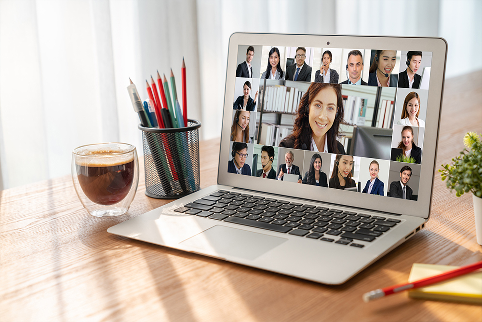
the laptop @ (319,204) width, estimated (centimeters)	32.0
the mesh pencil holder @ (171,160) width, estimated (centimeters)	7.5
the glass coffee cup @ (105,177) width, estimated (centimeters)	8.4
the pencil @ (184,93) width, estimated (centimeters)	0.7
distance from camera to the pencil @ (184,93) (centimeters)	96.9
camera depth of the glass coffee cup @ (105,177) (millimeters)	854
